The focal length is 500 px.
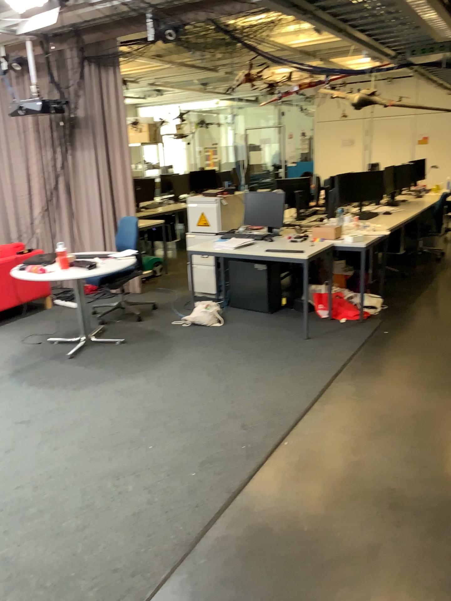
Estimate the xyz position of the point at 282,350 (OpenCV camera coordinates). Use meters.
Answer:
(0.46, 0.45, 4.04)

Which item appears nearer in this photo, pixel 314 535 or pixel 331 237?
pixel 314 535

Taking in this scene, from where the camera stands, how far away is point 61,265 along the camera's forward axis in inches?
163

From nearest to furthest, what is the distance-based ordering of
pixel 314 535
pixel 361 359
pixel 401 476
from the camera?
pixel 314 535 < pixel 401 476 < pixel 361 359

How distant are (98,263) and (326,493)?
2714mm

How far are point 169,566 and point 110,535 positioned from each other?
325 millimetres

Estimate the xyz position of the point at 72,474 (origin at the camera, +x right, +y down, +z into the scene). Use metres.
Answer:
(-0.78, 0.93, 2.57)

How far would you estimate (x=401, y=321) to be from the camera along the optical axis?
4484 mm

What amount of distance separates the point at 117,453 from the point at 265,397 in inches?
40.8

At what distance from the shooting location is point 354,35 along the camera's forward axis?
9.37 ft

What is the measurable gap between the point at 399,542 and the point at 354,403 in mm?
1138

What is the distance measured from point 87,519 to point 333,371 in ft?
6.55

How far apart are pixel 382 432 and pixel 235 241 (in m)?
2.41

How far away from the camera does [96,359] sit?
4.00 metres

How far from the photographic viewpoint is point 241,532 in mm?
2125

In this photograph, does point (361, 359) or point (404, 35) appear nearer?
point (404, 35)

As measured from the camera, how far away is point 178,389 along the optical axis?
11.3 feet

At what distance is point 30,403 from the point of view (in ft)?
10.9

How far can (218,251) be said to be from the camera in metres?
4.47

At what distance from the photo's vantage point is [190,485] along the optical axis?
2438 mm

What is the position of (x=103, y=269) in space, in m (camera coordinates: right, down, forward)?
(-0.96, -0.19, 3.98)

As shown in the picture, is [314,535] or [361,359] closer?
[314,535]

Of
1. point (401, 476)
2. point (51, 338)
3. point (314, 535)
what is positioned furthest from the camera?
point (51, 338)
